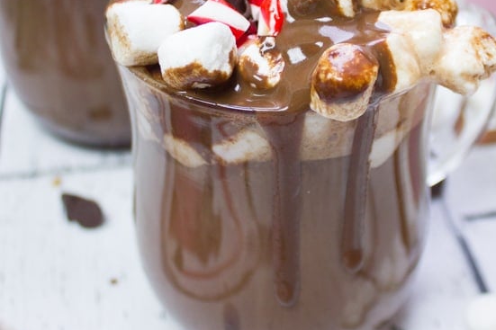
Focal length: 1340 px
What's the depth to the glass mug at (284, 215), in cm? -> Approximately 34.8 cm.
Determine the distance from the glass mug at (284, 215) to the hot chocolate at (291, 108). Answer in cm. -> Straight line: 3.4 cm.
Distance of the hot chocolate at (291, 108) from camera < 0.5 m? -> yes
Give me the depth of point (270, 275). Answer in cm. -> Somewhere near 35.7 cm.
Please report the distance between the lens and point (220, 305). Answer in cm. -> Approximately 36.7 cm.
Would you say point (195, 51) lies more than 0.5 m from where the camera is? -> no
